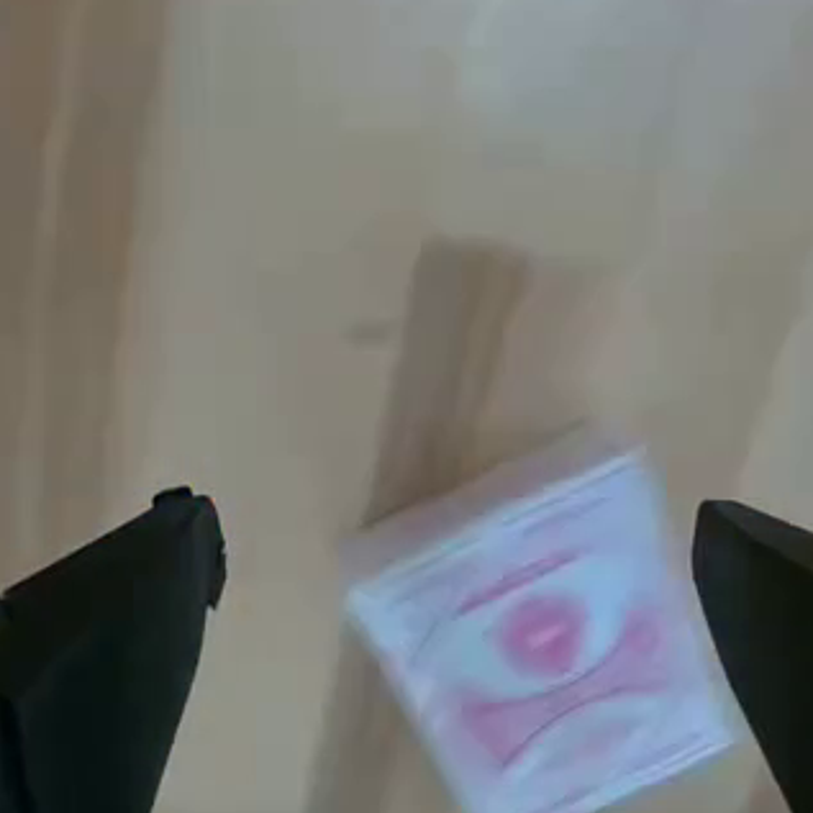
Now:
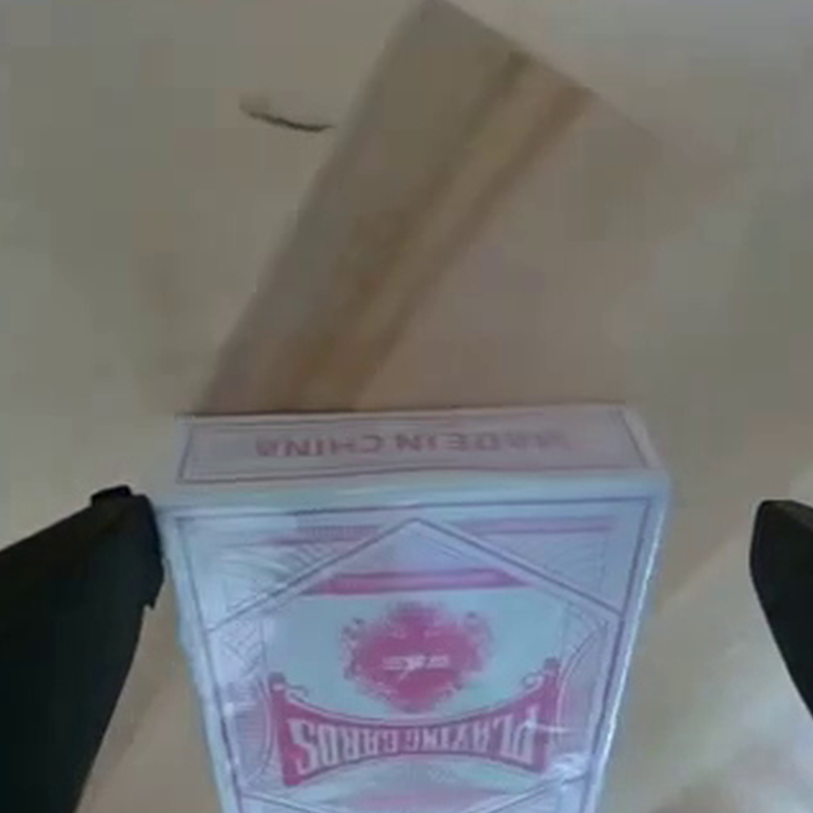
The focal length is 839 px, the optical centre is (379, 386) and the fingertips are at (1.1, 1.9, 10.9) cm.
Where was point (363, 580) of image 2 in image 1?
[485, 592]
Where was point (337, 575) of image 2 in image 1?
[468, 596]
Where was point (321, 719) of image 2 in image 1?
[502, 706]
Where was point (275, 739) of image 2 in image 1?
[479, 735]
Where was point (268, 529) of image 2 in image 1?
[418, 579]
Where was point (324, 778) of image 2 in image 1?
[524, 753]
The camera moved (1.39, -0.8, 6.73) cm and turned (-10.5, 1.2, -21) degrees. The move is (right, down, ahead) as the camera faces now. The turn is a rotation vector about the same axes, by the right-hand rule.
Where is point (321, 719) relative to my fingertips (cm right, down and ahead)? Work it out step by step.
Match in image 1: (502, 706)
Lens distortion: small
Corrected for the turn = (502, 706) rotated by (10.5, -1.2, 21) degrees = (389, 560)
Shift in y = 560 - 719 = -159 px
Pixels from centre = 560 - 386 = 174 px
Depth = (focal length * move down - pixels from centre * move ahead) / shift = (839 * (-0.8) - 174 * 6.73) / (-159) = (-671.2 - 1171.02) / (-159) = -1842.22 / (-159) = 11.6 cm
Right of the camera = (x - centre x) * depth / focal length = (321 - 379) * 11.6 / 839 = -0.8 cm
Down from the camera = (y - centre y) * depth / focal length = (719 - 386) * 11.6 / 839 = 4.6 cm
Offset = (right, down, depth) - fingertips = (-0.8, 4.6, 11.6) - (1.1, 1.9, 10.9) = (-1.9, 2.7, 0.7) cm
Between the fingers? no
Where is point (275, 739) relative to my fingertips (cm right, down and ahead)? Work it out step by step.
Match in image 1: (479, 735)
Lens distortion: small
Corrected for the turn = (479, 735) rotated by (10.5, -1.2, 21) degrees = (359, 577)
Shift in y = 577 - 739 = -162 px
Pixels from centre = 577 - 386 = 191 px
Depth = (focal length * move down - pixels from centre * move ahead) / shift = (839 * (-0.8) - 191 * 6.73) / (-162) = (-671.2 - 1285.43) / (-162) = -1956.63 / (-162) = 12.1 cm
Right of the camera = (x - centre x) * depth / focal length = (275 - 379) * 12.1 / 839 = -1.5 cm
Down from the camera = (y - centre y) * depth / focal length = (739 - 386) * 12.1 / 839 = 5.1 cm
Offset = (right, down, depth) - fingertips = (-1.5, 5.1, 12.1) - (1.1, 1.9, 10.9) = (-2.6, 3.2, 1.2) cm
Between the fingers? no
